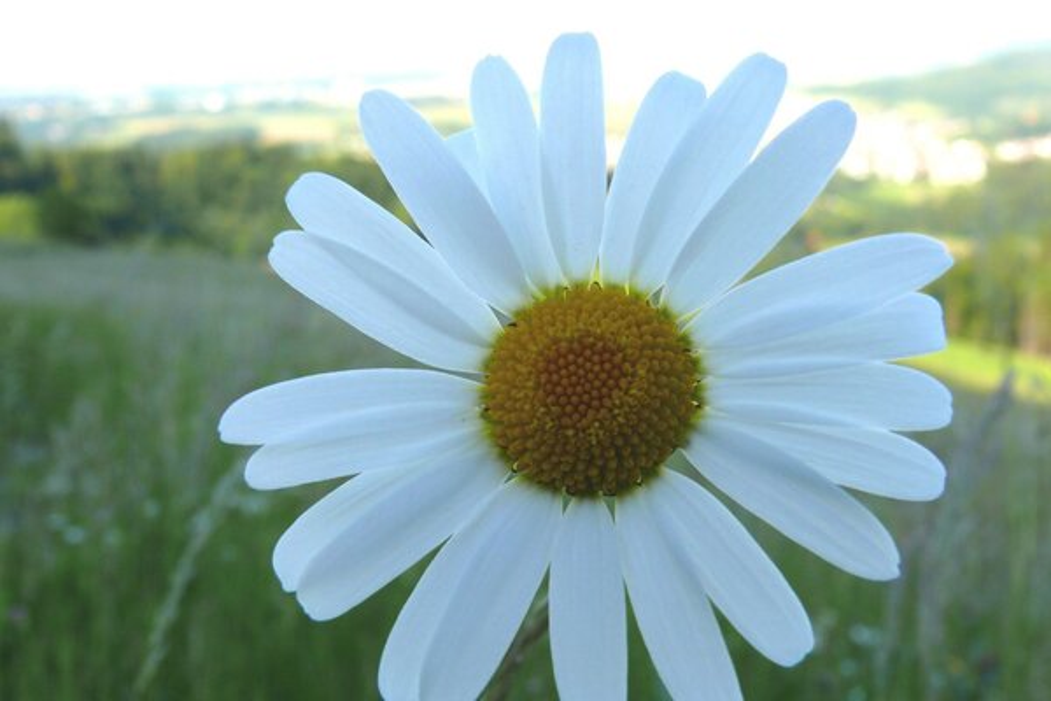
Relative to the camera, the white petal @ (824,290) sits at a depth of 11.1 centimetres.
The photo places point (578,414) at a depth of 11.9 centimetres.
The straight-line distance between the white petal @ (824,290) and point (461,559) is 3.1 centimetres.
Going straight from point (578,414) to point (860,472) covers 2.1 centimetres.
